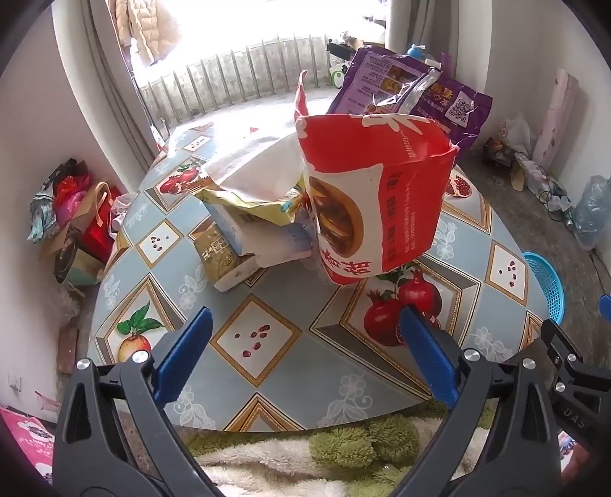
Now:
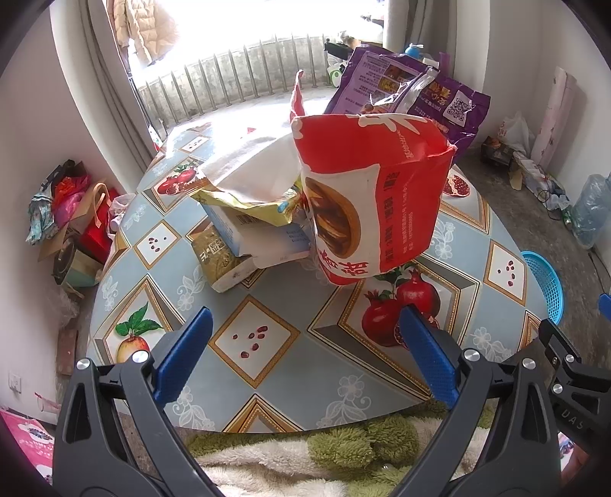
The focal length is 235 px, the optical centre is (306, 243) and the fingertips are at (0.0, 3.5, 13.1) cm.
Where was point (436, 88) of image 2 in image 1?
[438, 89]
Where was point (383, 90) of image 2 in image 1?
[386, 91]
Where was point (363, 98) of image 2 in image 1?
[366, 98]
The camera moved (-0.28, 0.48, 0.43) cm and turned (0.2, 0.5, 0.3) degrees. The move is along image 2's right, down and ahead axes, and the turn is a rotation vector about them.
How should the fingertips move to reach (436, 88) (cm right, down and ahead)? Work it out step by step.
In image 1: (438, 89)
Lens distortion: too large to triangulate
Depth by eye: about 17.4 cm
Right of the camera: about 13.3 cm
Down from the camera: about -15.9 cm
Offset = (right, down, depth) - fingertips = (13.3, -15.9, 17.4) - (0.0, 3.5, 13.1) = (13.3, -19.4, 4.3) cm
Between the fingers? no
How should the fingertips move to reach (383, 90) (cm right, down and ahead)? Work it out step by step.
In image 1: (386, 91)
Lens distortion: too large to triangulate
Depth by eye: about 22.8 cm
Right of the camera: about 9.2 cm
Down from the camera: about -18.4 cm
Offset = (right, down, depth) - fingertips = (9.2, -18.4, 22.8) - (0.0, 3.5, 13.1) = (9.2, -21.9, 9.7) cm
Between the fingers? no
